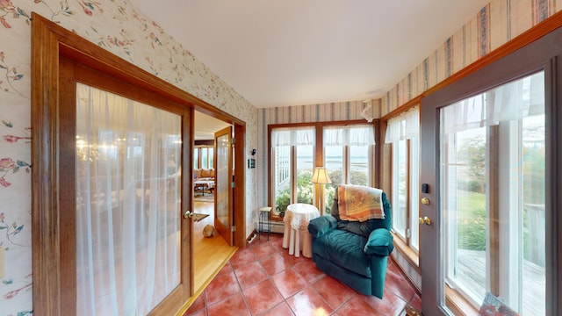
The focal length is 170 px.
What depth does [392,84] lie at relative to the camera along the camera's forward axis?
2229mm

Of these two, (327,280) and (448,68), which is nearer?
(448,68)

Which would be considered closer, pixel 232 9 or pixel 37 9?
pixel 37 9

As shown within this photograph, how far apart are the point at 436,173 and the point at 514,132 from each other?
0.49 meters

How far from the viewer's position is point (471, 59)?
117cm

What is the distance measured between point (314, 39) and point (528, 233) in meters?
1.83

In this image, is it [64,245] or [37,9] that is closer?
[37,9]

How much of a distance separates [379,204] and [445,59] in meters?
1.65

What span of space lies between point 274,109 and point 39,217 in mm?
2891

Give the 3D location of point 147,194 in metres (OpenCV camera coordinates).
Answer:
(-1.04, 0.28, 1.32)

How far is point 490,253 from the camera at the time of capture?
1179 millimetres

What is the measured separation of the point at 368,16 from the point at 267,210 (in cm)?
273

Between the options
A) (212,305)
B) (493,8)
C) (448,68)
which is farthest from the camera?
(212,305)

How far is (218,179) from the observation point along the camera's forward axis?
125 inches

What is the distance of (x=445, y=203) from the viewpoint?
1.40 metres

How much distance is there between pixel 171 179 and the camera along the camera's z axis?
1536 mm

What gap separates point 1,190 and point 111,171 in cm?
48

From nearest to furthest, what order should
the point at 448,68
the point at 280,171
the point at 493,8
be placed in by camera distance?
the point at 493,8 → the point at 448,68 → the point at 280,171

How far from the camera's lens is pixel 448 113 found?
4.48 ft

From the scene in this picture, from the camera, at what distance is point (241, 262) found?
2.29 m

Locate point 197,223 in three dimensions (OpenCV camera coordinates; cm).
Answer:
(-182, 142, 368)

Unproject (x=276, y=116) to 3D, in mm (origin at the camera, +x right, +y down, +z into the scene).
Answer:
(-91, -782, 3186)

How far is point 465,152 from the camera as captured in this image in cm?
131
